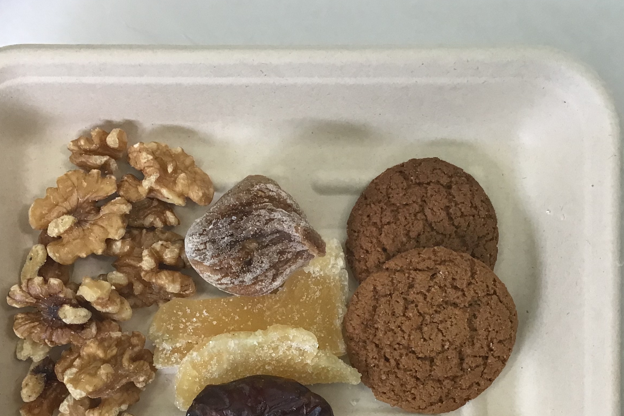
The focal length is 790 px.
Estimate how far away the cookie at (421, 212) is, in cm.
25.3
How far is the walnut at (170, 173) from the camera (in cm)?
24.6
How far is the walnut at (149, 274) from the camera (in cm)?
24.9
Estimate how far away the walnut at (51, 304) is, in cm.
24.3
